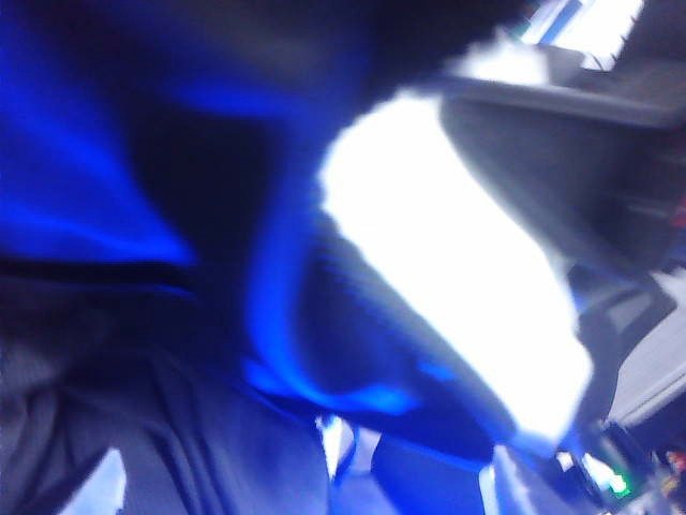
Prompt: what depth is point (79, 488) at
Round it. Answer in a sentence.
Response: From where the picture was taken, point (79, 488) is about 8 cm away.

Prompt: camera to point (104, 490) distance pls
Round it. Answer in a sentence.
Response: The distance from the camera to point (104, 490) comes out to 8 cm.

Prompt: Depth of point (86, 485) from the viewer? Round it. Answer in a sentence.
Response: From where the picture was taken, point (86, 485) is about 8 cm away.

